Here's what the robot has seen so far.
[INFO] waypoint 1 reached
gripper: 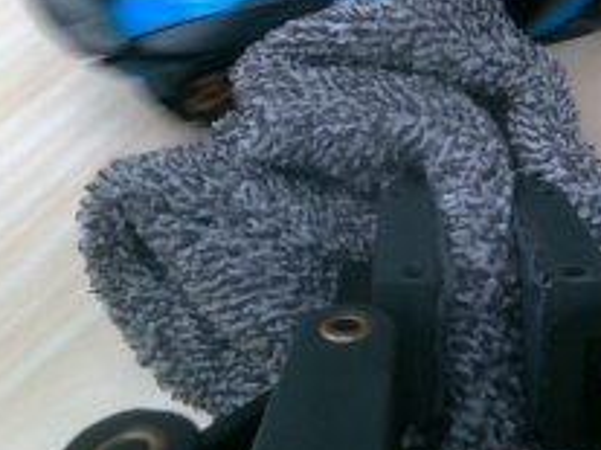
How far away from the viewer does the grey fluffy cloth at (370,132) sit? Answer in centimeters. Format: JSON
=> {"estimate_cm": 9.0}
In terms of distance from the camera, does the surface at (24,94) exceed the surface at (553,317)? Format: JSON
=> {"estimate": true}
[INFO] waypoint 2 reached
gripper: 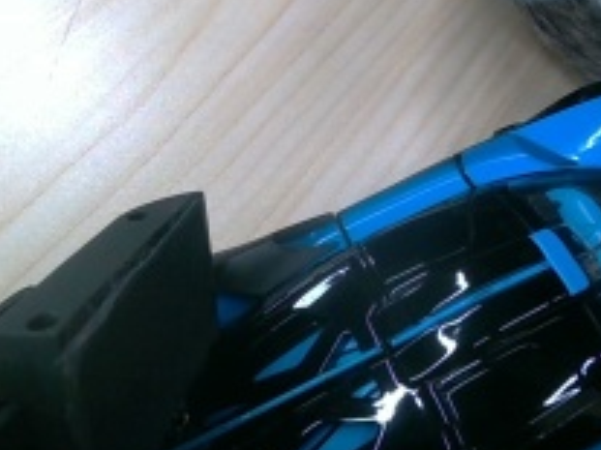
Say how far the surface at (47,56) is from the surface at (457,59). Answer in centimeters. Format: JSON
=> {"estimate_cm": 11.1}
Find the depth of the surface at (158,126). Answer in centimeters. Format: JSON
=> {"estimate_cm": 16.4}
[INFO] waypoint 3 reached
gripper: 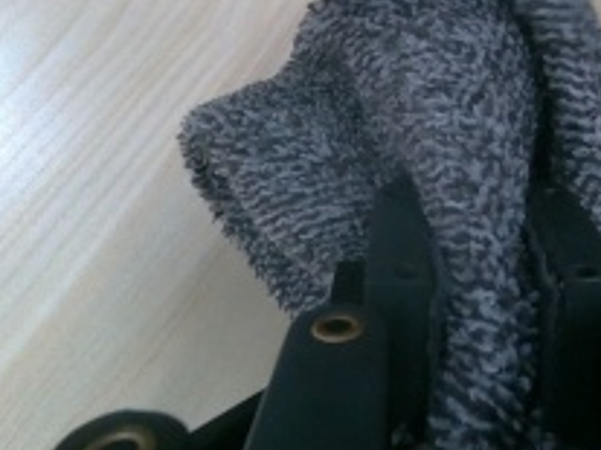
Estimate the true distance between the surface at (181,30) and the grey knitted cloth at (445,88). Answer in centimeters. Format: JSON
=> {"estimate_cm": 16.5}
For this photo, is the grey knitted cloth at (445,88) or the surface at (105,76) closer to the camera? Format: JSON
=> {"estimate": "grey knitted cloth at (445,88)"}
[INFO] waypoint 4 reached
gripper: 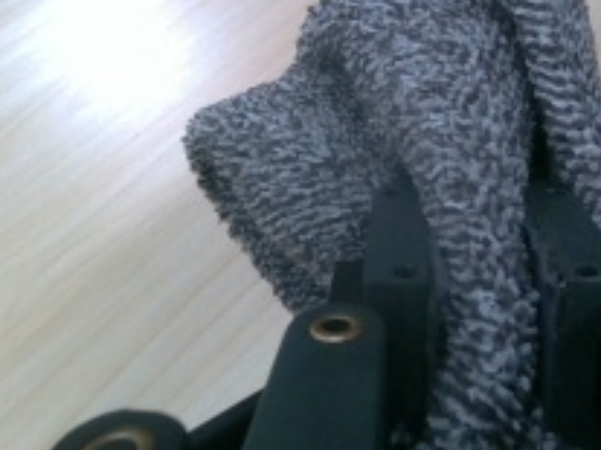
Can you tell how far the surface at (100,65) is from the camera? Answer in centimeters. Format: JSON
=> {"estimate_cm": 31.7}
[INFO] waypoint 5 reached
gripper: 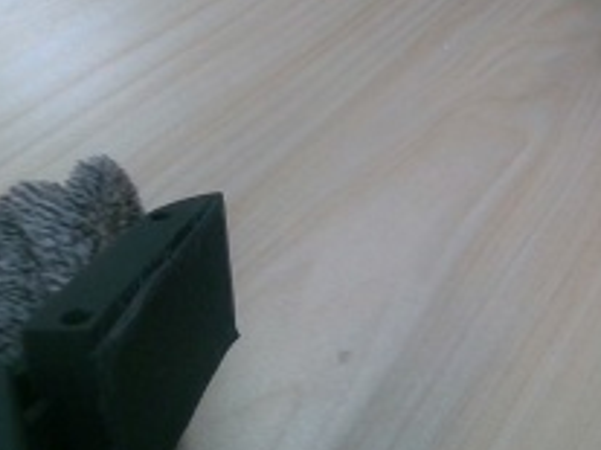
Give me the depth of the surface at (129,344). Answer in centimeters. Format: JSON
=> {"estimate_cm": 7.2}
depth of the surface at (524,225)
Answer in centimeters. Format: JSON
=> {"estimate_cm": 19.1}
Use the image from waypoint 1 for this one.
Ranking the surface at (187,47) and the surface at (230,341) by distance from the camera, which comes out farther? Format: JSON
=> {"estimate": "surface at (187,47)"}
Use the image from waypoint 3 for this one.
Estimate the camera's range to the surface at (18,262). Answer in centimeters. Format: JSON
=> {"estimate_cm": 18.8}
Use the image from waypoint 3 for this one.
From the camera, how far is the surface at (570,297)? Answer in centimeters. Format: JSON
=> {"estimate_cm": 7.0}
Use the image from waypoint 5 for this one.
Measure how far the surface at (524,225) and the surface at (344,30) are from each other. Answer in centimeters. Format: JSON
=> {"estimate_cm": 10.8}
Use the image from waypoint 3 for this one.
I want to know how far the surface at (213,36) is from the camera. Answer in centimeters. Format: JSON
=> {"estimate_cm": 22.5}
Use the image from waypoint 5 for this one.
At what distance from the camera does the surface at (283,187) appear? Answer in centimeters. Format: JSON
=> {"estimate_cm": 20.5}
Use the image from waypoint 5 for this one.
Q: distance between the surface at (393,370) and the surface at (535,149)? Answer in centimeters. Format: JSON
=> {"estimate_cm": 9.3}
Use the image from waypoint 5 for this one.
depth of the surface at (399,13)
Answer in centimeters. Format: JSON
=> {"estimate_cm": 25.0}
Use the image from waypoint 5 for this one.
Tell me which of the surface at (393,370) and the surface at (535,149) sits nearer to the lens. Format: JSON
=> {"estimate": "surface at (393,370)"}
